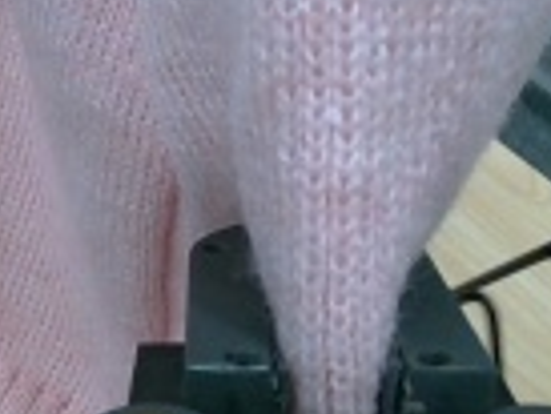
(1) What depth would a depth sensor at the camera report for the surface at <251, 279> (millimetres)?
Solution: 97 millimeters
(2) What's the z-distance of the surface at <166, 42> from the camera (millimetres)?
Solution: 106 millimeters
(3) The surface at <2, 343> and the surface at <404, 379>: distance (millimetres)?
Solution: 121 millimeters
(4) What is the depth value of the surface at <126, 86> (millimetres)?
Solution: 129 millimeters
